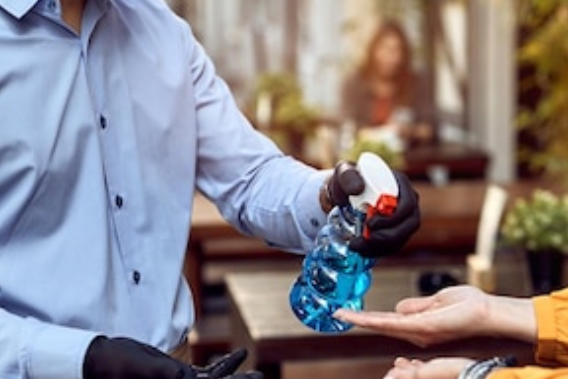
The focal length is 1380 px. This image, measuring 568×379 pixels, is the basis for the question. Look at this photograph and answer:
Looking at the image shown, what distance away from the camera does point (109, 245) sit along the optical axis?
1712 mm

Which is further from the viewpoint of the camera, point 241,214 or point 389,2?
point 389,2

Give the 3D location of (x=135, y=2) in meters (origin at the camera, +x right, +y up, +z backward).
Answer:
(-0.20, 0.26, -1.89)

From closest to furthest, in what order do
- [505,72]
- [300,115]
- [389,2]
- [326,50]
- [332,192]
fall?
[332,192], [300,115], [505,72], [389,2], [326,50]

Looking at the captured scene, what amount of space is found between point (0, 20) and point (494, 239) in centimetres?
164

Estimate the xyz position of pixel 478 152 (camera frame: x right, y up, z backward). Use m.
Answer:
(0.85, 0.16, -6.02)

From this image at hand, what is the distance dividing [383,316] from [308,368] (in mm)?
2254

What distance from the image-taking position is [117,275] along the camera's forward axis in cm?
172

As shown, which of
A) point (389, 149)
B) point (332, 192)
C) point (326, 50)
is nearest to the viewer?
point (332, 192)

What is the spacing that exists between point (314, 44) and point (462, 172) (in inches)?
223

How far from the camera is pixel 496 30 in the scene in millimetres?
6945

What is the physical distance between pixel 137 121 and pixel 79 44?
0.12m

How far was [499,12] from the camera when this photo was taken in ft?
22.6

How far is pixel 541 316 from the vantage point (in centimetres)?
151

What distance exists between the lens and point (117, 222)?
1.72 metres

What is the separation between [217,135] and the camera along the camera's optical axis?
1.95 m

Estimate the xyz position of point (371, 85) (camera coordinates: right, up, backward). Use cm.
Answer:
(43, 50, -668)

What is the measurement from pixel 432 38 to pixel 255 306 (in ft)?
17.2

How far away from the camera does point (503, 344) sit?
9.19ft

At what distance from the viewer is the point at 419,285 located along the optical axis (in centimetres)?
285

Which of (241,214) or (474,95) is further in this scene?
(474,95)

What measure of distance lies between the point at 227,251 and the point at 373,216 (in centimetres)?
285
